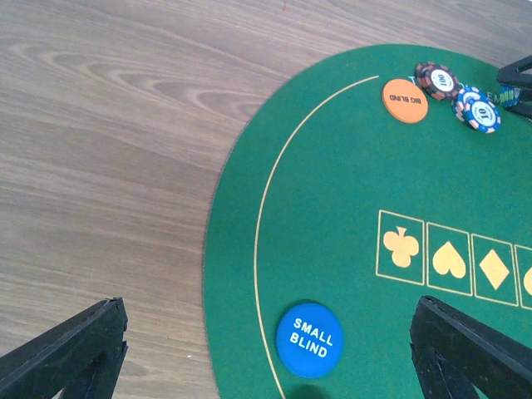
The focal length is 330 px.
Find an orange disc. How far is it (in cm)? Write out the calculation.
Location: (403, 99)
Edge pixels: (384, 86), (424, 115)
Span in the image = √((424 − 384)² + (115 − 86)²) = 49 px
Real span ≈ 4.9 cm
Depth = focal length × real span / span in the image = 330 × 4.9 / 49 = 33.0 cm
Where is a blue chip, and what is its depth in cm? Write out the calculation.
Location: (309, 337)
Edge pixels: (309, 302), (309, 377)
Span in the image = 377 − 302 = 75 px
Real span ≈ 4.8 cm
Depth = focal length × real span / span in the image = 330 × 4.8 / 75 = 21.1 cm
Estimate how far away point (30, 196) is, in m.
0.219
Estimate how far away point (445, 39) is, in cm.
37.0
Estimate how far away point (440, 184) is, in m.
0.297
